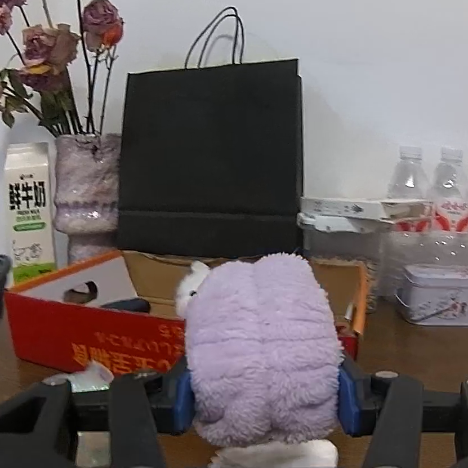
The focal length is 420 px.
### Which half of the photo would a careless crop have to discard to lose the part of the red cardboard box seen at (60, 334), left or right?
left

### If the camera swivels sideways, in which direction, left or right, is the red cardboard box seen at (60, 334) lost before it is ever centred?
right

